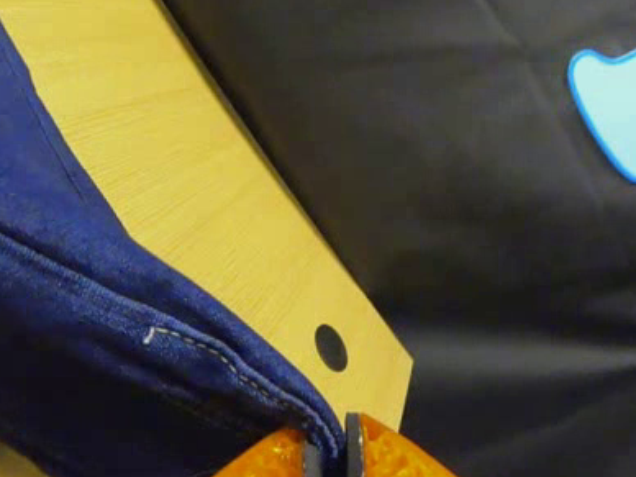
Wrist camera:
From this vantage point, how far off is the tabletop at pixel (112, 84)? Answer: Approximately 0.431 meters.
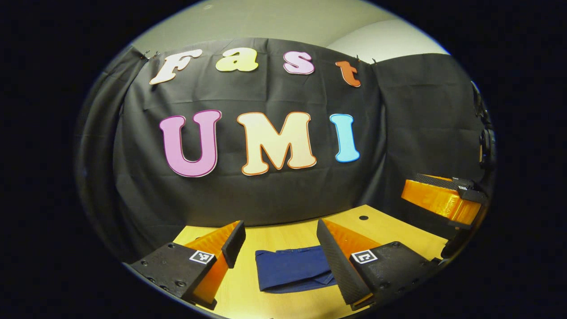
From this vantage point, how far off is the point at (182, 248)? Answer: Approximately 0.059 meters.
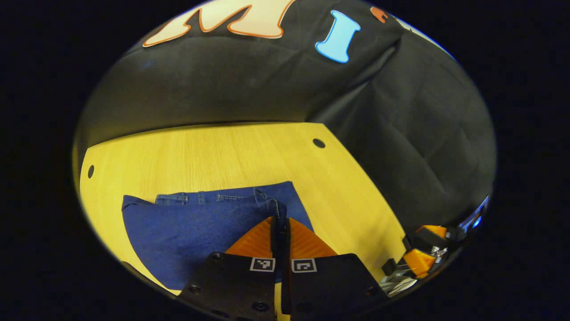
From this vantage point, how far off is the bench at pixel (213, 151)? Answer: Approximately 0.323 meters.
